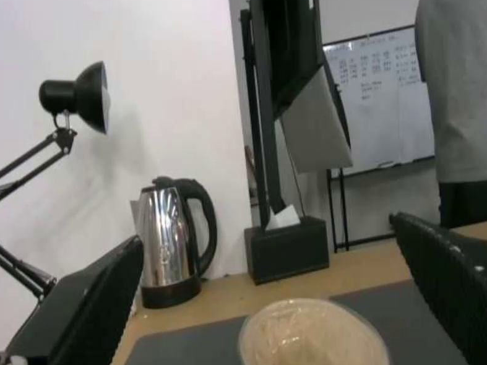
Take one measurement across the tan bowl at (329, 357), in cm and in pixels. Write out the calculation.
Physical span ≈ 14.7 cm
Endpoints: (242, 364), (388, 353)
Span in pixels = √((388 − 242)² + (364 − 353)²) = 146 px
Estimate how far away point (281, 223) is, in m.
0.812
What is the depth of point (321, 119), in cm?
180.9
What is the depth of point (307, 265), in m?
0.772
